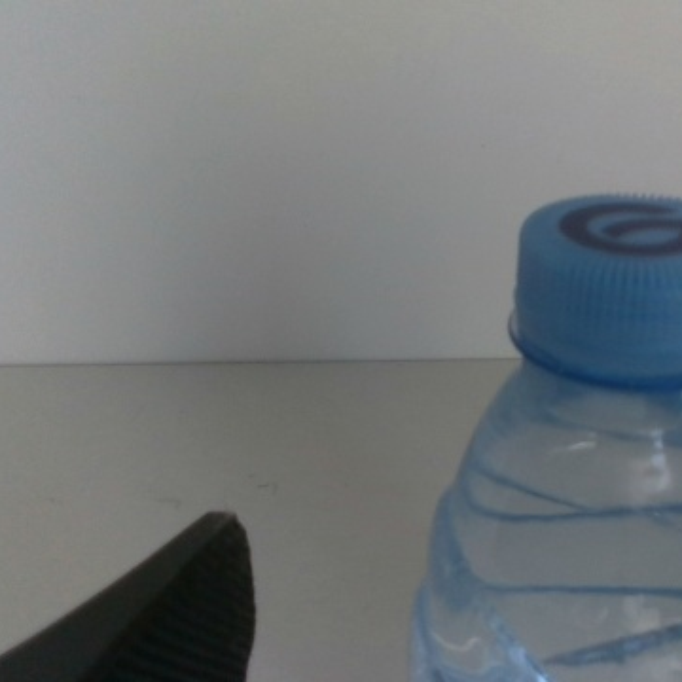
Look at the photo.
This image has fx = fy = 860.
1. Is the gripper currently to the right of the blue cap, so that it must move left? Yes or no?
no
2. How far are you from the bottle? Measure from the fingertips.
I estimate 188 millimeters.
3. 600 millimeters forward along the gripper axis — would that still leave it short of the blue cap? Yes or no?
no
